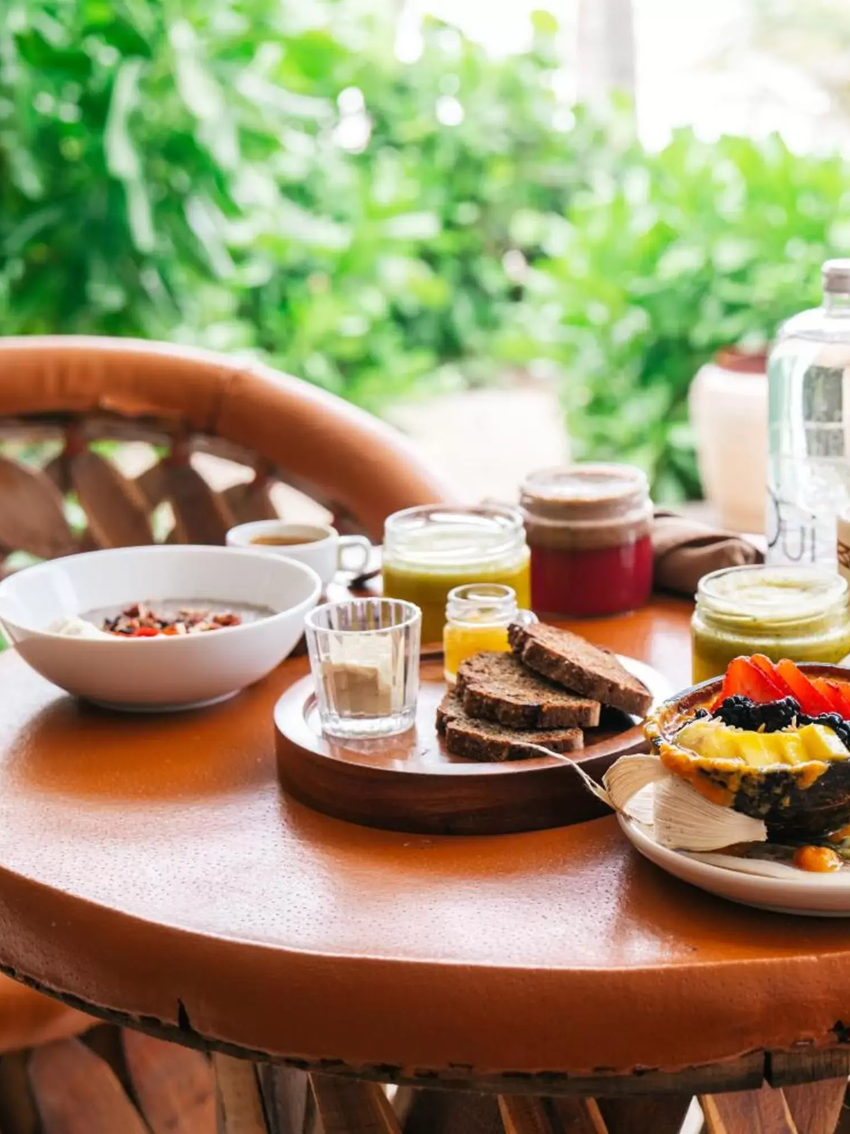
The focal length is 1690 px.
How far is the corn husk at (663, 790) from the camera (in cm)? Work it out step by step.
Edges: (540, 749), (765, 839)
Real span ≈ 14.9 cm
Apparent span = √((765 − 540)² + (839 − 749)²) = 242 px
Depth = focal length × real span / apparent span = 1690 × 14.9 / 242 = 104.1 cm
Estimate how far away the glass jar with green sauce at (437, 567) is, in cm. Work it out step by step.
Edges: (381, 576), (530, 576)
Real span ≈ 12.7 cm
Apparent span = 530 − 381 = 149 px
Depth = focal length × real span / apparent span = 1690 × 12.7 / 149 = 144.0 cm
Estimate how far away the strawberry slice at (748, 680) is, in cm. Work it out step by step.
Edges: (722, 690), (782, 690)
Real span ≈ 3.9 cm
Apparent span = 782 − 722 = 60 px
Depth = focal length × real span / apparent span = 1690 × 3.9 / 60 = 109.8 cm
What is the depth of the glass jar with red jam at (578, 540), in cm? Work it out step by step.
Edges: (584, 463), (585, 618)
Real span ≈ 13.9 cm
Apparent span = √((585 − 584)² + (618 − 463)²) = 155 px
Depth = focal length × real span / apparent span = 1690 × 13.9 / 155 = 151.6 cm
